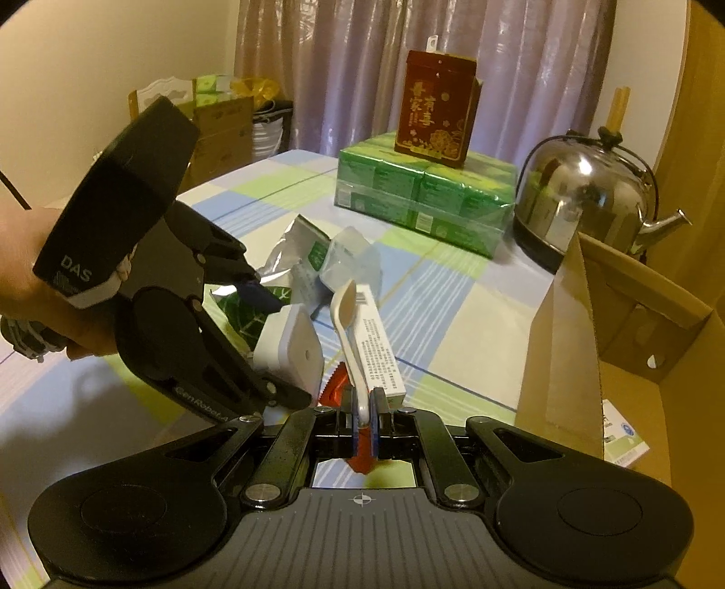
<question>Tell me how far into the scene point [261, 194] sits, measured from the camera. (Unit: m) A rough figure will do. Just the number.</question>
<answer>0.53</answer>
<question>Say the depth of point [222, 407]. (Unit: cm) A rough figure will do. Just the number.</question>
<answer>14</answer>
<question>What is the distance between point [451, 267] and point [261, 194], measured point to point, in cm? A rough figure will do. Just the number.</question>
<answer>33</answer>
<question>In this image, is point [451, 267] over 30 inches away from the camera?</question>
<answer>no</answer>
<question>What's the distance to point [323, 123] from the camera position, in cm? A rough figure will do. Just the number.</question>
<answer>143</answer>
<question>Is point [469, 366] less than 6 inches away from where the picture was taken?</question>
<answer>no</answer>
